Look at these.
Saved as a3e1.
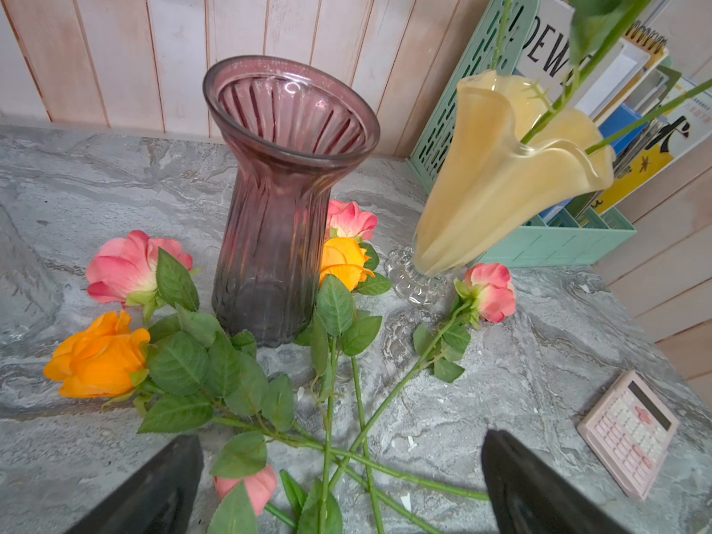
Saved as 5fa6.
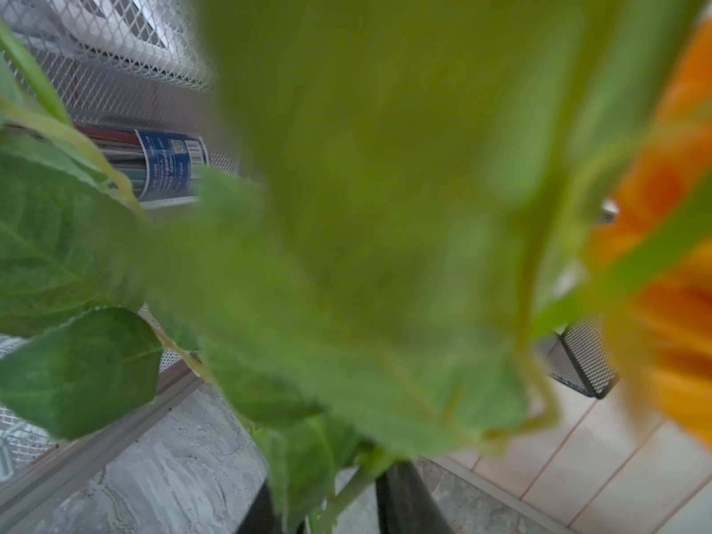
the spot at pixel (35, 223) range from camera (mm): 62
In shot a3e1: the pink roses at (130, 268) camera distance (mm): 253
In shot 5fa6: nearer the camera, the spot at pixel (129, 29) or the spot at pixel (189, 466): spot at pixel (129, 29)
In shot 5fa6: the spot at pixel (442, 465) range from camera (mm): 452
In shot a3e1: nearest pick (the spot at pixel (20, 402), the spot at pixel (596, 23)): spot at pixel (596, 23)
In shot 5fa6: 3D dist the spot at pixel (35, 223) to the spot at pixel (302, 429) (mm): 72
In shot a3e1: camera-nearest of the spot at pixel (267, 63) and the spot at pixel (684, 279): spot at pixel (267, 63)
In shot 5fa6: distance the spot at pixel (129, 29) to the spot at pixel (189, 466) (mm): 395
